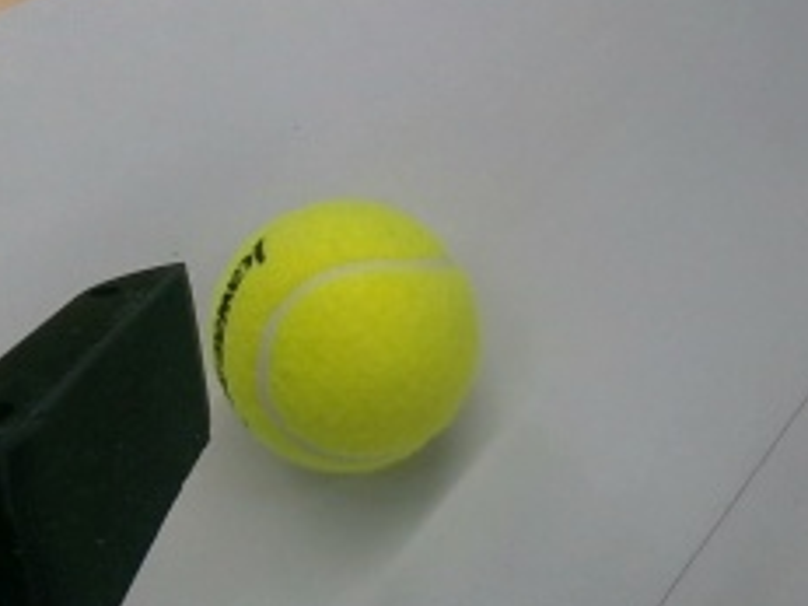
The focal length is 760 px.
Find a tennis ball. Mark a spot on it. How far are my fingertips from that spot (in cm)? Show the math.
Where the fingertips would meet: pixel (505, 338), depth ≈ 10.8 cm
Tennis ball: pixel (344, 310), depth ≈ 16.3 cm
Ahead = object depth - fingertip depth = 16.3 - 10.8 = 5.5 cm
Right of the fingertips ≈ -3.2 cm
Down from the fingertips ≈ -0.9 cm
Distance = √(ahead² + right² + down²) = √(5.5² + (-3.2)² + (-0.9)²) = 6.4 cm
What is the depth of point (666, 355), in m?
0.241
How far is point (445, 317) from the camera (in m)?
0.175
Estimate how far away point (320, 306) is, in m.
0.163
